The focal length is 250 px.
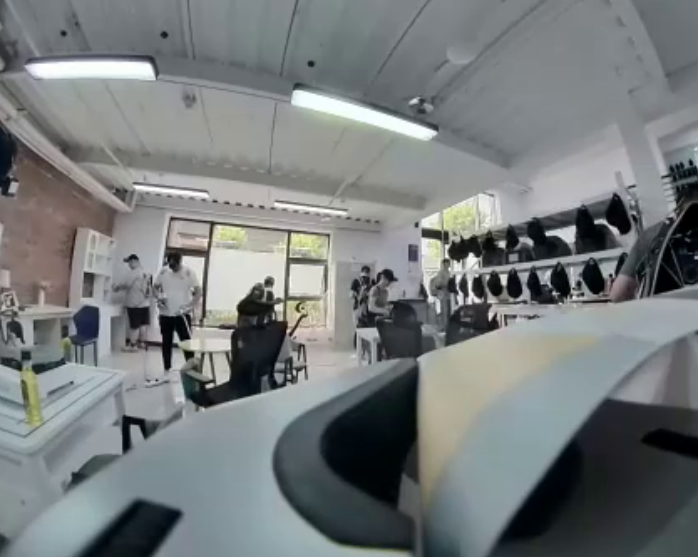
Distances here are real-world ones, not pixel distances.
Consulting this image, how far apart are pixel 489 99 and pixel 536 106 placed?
48.9cm

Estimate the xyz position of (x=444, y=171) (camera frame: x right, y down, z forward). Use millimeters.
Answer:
(1264, -1459, 3049)

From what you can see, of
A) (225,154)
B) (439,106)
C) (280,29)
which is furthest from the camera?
(225,154)

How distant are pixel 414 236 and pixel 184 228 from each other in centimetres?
461.9

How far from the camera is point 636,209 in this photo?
1.163 metres

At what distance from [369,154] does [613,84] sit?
267.9cm

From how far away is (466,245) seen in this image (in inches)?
99.11

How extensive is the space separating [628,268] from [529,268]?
133.0 cm

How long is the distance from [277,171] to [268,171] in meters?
0.120

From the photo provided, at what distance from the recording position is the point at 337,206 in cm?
428.9

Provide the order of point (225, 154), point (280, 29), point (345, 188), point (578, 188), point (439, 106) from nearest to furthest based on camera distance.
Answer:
point (280, 29)
point (439, 106)
point (225, 154)
point (345, 188)
point (578, 188)

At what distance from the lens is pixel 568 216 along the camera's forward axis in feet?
5.158

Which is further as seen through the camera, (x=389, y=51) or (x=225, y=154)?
(x=225, y=154)

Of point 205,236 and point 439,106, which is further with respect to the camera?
point 205,236

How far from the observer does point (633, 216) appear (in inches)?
47.57

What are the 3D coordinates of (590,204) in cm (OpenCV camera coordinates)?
(175.3, -49.7, 126.7)

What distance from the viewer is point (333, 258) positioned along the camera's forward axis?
4826 mm

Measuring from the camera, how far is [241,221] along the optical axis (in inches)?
185.85

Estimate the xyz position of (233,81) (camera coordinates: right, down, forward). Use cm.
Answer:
(-95.0, -140.9, 153.9)

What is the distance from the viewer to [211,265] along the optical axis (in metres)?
4.623

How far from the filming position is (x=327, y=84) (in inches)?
68.35

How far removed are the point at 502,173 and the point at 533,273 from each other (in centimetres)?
157.4
